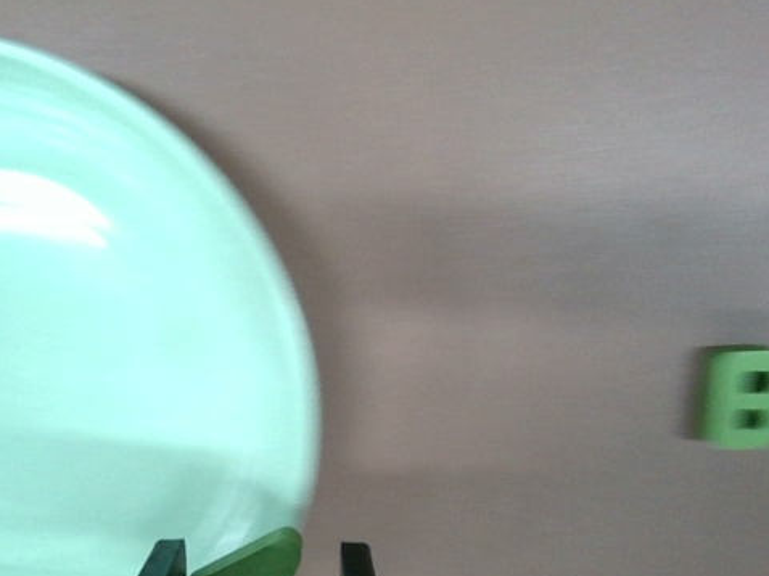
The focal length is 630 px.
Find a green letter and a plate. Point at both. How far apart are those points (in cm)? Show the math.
Green letter: at (753, 383), depth ≈ 18.8 cm
Plate: at (49, 370), depth ≈ 19.3 cm
Offset in the image plane ≈ 21.6 cm
Depth offset = 19.3 − 18.8 = 0.5 cm
Total distance = √(offset in the image plane² + depth offset²) = √(21.6² + 0.5²) = 21.6 cm
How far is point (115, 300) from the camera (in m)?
0.187
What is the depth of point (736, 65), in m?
0.169
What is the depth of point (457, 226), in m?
0.182
